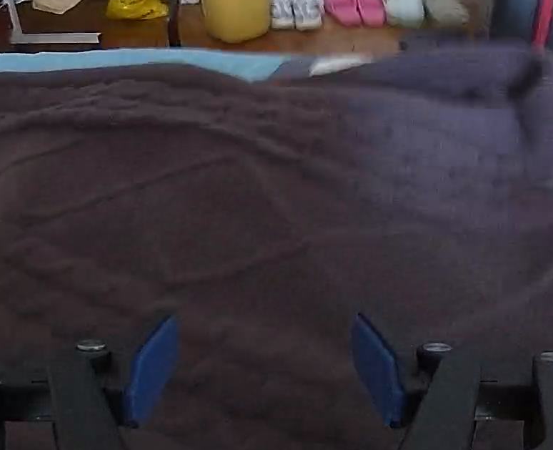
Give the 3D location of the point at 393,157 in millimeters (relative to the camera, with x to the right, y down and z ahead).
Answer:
(67, -39, 302)

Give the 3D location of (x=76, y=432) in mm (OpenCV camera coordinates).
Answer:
(-28, 29, 67)

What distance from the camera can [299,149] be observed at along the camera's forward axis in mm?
314

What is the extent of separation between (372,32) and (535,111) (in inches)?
51.96

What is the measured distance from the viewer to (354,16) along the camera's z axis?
1.556 meters

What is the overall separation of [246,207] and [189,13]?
1.477 m

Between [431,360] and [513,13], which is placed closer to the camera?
[431,360]

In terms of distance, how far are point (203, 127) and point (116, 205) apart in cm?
7.4

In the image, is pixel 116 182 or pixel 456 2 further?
pixel 456 2

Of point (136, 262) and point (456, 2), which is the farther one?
point (456, 2)

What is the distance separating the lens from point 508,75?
326mm

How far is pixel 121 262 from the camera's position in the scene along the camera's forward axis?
0.905 feet

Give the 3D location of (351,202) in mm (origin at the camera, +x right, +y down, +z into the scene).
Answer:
(40, -12, 286)

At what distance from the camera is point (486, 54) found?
0.334 m

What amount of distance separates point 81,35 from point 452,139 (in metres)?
1.491

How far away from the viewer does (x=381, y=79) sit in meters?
0.367

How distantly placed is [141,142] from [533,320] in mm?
252

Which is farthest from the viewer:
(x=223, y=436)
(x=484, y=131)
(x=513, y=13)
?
(x=513, y=13)

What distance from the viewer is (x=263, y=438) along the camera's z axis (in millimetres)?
203

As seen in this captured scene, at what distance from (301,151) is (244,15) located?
4.175ft

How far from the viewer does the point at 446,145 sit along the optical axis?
0.307m

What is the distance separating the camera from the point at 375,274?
0.835ft

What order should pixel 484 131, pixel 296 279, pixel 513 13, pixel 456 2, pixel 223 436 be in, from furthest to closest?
pixel 456 2
pixel 513 13
pixel 484 131
pixel 296 279
pixel 223 436
